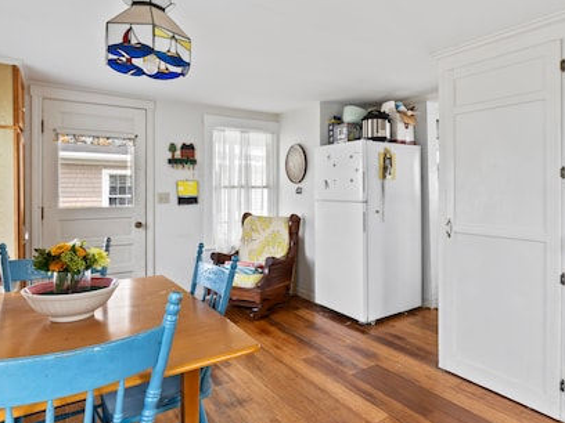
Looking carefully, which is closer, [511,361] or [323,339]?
[511,361]

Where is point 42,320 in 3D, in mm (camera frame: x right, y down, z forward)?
(-900, 412, 1727)

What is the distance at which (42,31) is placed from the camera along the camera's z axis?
2.61 meters

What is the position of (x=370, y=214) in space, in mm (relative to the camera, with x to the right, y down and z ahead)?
(817, 30, 3654)

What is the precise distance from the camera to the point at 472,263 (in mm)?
2504

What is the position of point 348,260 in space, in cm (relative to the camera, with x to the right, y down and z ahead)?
(64, 46, 384)

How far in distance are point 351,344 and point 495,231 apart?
1522mm

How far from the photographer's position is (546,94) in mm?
2043

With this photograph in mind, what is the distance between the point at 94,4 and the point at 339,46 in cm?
140

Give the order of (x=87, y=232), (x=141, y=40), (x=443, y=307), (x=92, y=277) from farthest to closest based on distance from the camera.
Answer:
(x=87, y=232) → (x=443, y=307) → (x=92, y=277) → (x=141, y=40)

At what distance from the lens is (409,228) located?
154 inches

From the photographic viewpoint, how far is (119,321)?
1693 millimetres

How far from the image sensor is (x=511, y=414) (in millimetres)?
2170

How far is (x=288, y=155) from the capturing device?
4.82 m

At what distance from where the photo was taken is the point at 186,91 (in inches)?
160

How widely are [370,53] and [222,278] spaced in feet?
6.10

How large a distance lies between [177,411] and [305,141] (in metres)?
2.96

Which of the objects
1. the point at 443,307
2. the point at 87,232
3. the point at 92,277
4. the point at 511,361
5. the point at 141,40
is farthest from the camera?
the point at 87,232

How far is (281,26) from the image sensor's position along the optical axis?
7.80 ft

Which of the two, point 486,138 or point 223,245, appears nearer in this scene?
point 486,138

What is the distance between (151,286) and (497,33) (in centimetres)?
243

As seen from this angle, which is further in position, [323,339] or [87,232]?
[87,232]

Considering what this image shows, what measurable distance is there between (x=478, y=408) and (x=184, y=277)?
3.23 meters
